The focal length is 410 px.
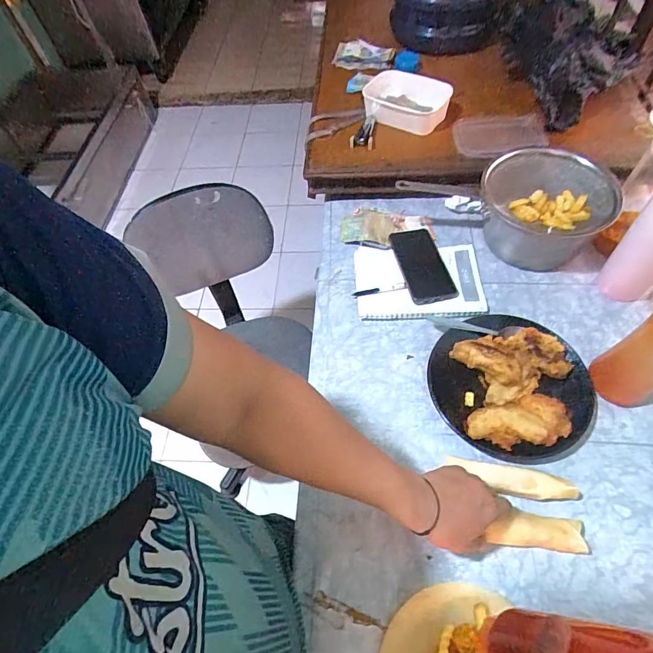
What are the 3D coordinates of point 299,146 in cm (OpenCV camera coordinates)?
(-12.3, -80.4, 184.6)

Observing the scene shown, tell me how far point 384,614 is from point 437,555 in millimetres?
91

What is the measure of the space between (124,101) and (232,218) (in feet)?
6.189

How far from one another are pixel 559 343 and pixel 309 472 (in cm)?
41.6

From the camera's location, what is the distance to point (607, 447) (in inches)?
21.83

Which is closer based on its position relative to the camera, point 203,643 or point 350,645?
point 203,643

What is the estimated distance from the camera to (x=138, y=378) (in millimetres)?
261

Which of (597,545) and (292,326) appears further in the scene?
(292,326)

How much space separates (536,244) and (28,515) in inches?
29.52

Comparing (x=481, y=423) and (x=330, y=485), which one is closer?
(x=330, y=485)

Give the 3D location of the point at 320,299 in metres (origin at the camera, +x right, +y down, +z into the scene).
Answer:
(-0.011, -0.048, 0.721)

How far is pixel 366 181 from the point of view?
77.9 centimetres

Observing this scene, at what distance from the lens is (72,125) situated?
234.2 centimetres

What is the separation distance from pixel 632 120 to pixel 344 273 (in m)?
0.584

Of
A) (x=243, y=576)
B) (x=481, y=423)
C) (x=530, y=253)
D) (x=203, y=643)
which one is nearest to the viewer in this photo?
(x=203, y=643)

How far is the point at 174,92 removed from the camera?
2.275m

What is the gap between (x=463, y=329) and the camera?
0.649 metres

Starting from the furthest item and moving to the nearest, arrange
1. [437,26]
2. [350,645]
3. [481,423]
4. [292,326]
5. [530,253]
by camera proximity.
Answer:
[292,326], [437,26], [530,253], [481,423], [350,645]

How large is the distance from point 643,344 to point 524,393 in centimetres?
14.7

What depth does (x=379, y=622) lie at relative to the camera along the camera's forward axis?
469 millimetres

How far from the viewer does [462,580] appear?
19.22 inches

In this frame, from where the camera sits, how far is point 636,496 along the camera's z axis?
20.55 inches

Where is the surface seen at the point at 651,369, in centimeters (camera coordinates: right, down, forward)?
(38.5, 5.1, 49.1)
